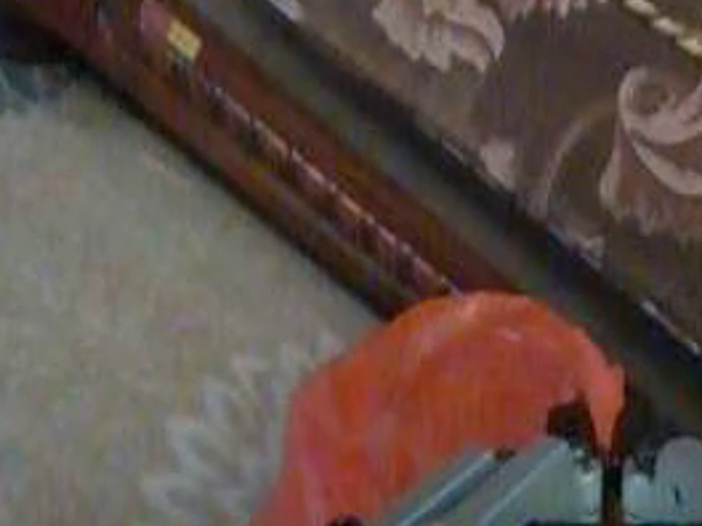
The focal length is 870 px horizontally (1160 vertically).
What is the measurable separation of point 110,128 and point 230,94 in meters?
0.165

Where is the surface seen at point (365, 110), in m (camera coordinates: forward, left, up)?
(0.786, -0.015, 0.103)

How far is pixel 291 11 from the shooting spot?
2.268ft

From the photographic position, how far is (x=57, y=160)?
0.872 meters

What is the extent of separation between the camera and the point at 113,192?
88.3 cm

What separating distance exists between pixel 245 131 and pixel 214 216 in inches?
4.57

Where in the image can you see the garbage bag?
(362,516)

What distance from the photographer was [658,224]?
654mm

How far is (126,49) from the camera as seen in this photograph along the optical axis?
0.827m

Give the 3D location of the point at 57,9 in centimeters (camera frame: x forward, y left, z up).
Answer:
(83.3, 25.2, 17.1)

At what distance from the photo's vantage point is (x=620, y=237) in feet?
2.182

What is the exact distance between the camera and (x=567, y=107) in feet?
2.118

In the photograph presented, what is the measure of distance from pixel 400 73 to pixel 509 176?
104mm

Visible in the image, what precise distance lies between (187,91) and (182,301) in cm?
14.2

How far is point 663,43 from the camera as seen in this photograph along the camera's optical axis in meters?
0.616
